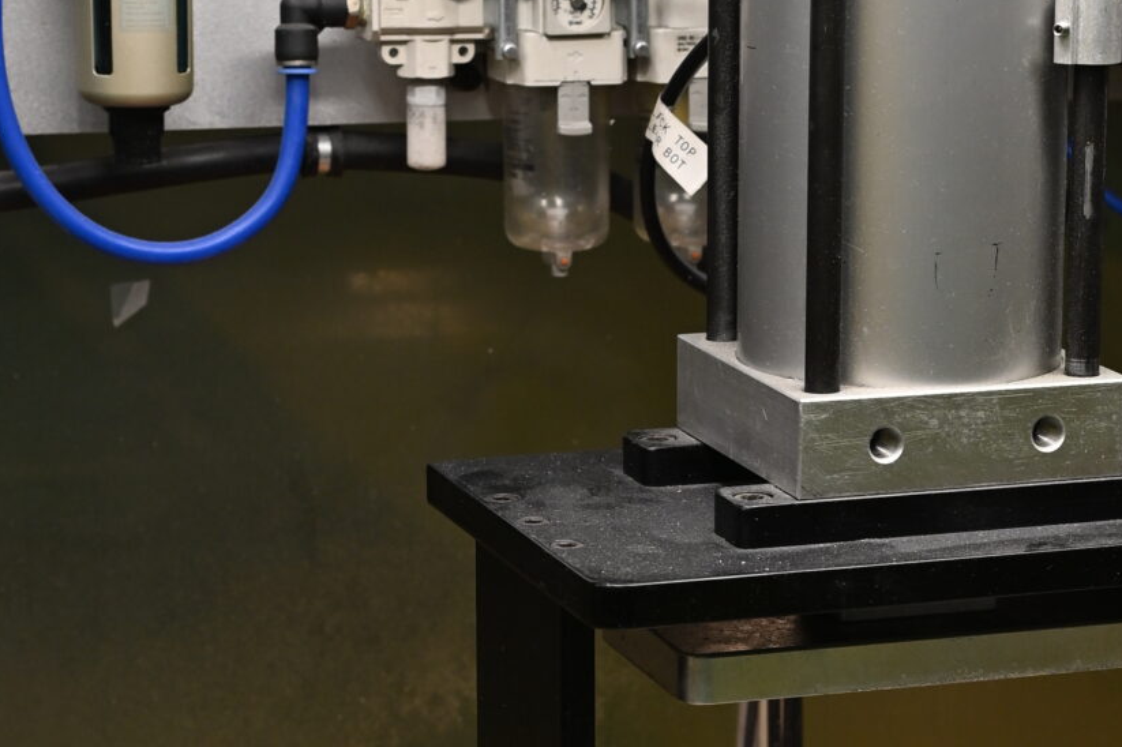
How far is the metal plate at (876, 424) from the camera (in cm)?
149.3
